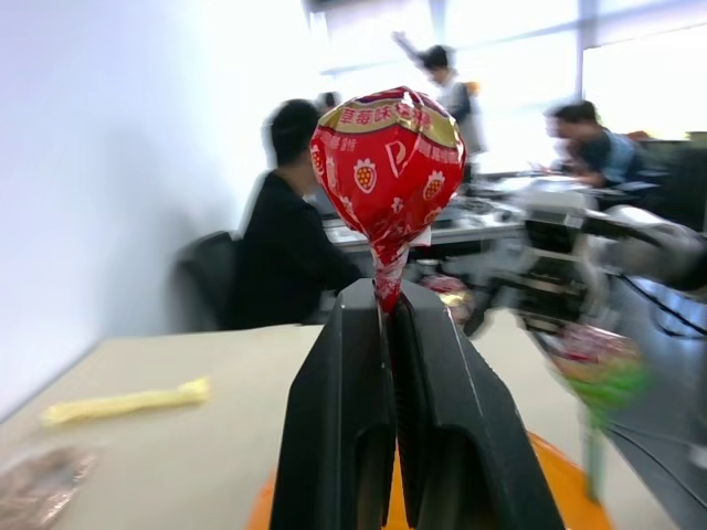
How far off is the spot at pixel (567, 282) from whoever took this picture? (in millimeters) I'd estimate 320 millimeters.
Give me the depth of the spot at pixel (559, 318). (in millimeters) Close to 323 millimeters.
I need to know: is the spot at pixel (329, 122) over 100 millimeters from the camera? Nope.
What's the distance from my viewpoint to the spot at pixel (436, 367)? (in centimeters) The depth is 7 centimeters.
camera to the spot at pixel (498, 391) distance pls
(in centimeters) The spot at pixel (498, 391) sits about 6 centimeters away.
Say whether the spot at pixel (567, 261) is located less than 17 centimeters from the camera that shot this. Nope.
